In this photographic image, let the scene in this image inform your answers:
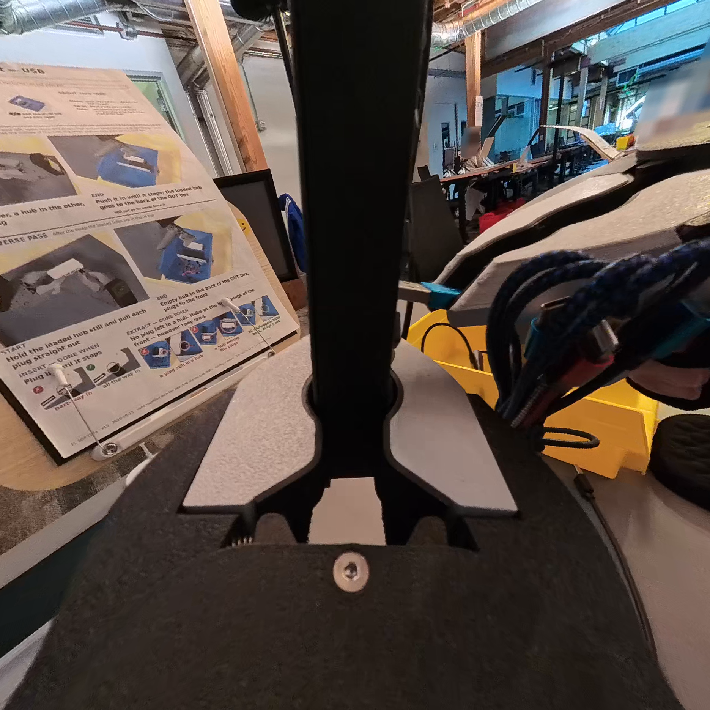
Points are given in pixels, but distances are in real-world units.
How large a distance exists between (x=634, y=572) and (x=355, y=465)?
300 millimetres

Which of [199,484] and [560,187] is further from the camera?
[560,187]

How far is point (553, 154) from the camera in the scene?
191.01 inches

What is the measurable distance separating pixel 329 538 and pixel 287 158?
5798mm

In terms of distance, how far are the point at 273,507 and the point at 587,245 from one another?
102 millimetres

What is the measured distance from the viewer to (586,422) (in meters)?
0.292

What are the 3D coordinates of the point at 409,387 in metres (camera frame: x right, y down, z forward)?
(0.017, 0.010, 0.095)

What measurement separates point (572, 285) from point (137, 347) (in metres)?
0.382

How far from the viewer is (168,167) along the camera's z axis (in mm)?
382

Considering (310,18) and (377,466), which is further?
(377,466)

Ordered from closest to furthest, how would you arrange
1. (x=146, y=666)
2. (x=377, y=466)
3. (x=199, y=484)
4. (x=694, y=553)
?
1. (x=146, y=666)
2. (x=199, y=484)
3. (x=377, y=466)
4. (x=694, y=553)

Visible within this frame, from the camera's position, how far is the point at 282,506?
6.7cm

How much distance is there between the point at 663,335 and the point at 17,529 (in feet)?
7.282

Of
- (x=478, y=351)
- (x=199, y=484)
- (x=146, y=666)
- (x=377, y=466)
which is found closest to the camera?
(x=146, y=666)

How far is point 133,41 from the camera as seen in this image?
2.928m

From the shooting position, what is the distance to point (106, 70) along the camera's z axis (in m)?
0.409

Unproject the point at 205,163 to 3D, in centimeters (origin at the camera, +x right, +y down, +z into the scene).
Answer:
(-176.2, -225.4, 363.5)

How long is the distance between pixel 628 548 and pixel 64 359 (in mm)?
536

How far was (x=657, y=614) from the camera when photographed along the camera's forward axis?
22.0 centimetres

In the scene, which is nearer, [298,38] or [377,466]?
[298,38]

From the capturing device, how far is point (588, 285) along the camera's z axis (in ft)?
0.236

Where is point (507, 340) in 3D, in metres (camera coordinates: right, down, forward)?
(0.046, -0.004, 0.092)

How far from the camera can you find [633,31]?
4.818 m
